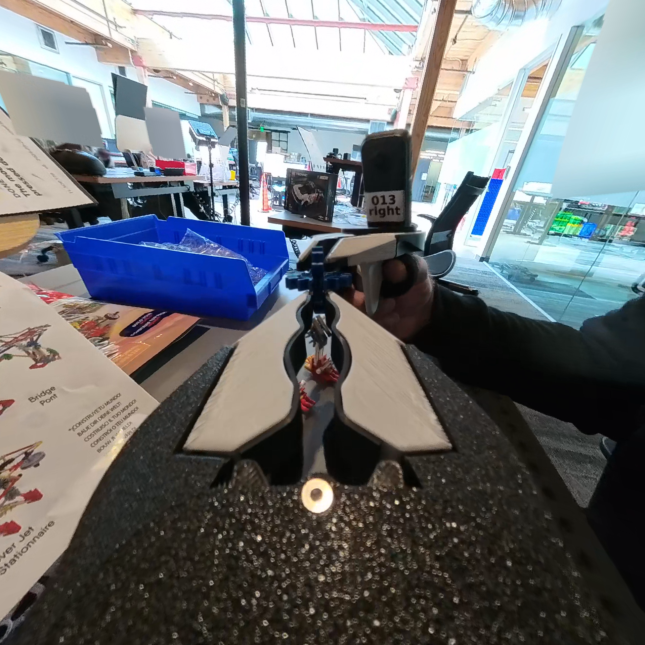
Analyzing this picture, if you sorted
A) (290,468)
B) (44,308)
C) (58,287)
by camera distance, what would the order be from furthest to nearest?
(58,287)
(290,468)
(44,308)

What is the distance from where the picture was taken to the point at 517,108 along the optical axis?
3.677m

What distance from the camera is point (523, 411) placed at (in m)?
1.352

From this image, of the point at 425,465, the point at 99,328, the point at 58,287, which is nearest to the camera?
the point at 425,465

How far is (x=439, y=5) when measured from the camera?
2.711 m

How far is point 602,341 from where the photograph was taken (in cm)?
29.2

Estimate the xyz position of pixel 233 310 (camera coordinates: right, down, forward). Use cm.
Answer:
(-13.7, -1.8, 41.6)

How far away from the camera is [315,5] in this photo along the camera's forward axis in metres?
4.376

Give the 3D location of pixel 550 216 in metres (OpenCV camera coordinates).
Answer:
(2.993, -1.387, 3.553)

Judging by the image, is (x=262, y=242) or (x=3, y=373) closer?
(x=3, y=373)

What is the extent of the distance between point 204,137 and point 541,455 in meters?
3.325

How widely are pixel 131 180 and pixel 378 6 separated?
4930 millimetres

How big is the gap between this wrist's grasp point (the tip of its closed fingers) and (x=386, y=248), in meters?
0.064

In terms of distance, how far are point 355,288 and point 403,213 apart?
0.092 m

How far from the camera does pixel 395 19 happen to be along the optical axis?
4.260m

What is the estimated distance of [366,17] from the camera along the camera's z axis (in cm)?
438.5

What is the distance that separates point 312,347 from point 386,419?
12.32 inches

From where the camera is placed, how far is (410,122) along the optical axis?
4984 millimetres

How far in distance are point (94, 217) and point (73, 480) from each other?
263.4 centimetres

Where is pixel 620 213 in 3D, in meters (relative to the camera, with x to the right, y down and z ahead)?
(3.363, -1.228, 3.049)

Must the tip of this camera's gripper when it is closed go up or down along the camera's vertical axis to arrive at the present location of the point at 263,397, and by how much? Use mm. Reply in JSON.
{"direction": "down", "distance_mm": 36}

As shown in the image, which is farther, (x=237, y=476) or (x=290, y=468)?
(x=290, y=468)

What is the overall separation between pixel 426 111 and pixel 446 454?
4.116 metres

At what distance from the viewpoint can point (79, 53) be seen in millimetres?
4932

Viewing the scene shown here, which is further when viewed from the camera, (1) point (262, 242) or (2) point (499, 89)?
(2) point (499, 89)

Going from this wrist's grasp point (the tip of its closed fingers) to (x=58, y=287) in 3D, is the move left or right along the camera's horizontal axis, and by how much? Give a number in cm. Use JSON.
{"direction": "left", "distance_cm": 45.0}

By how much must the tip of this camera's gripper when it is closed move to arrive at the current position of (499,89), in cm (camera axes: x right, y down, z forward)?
(265.6, -347.7, 391.1)
